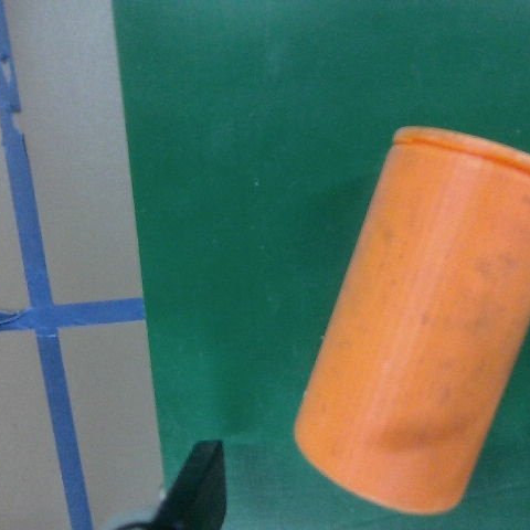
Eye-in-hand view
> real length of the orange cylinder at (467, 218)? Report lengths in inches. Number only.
3
